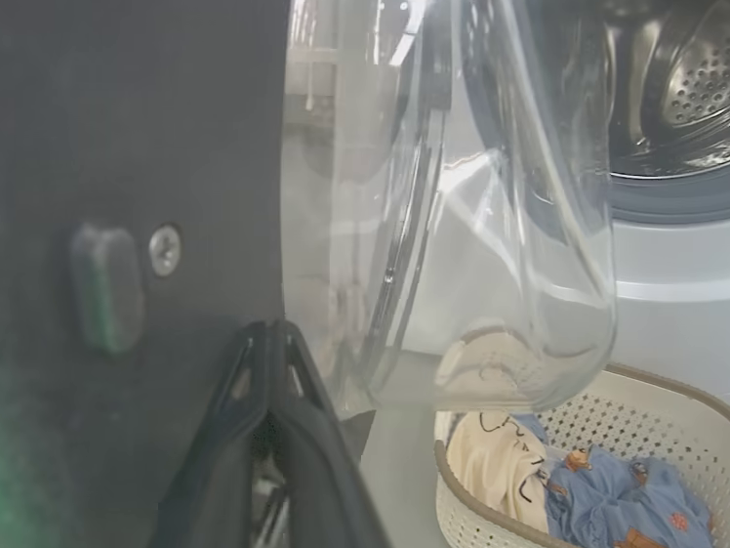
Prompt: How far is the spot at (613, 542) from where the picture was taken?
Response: ~504 millimetres

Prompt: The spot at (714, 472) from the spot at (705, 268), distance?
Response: ~201 millimetres

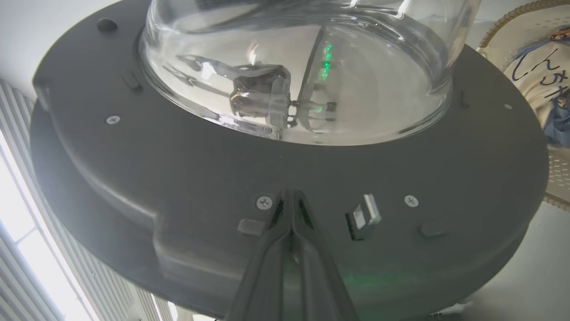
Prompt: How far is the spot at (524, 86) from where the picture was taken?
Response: ~342 millimetres

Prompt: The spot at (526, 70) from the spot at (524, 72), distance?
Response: ~4 millimetres

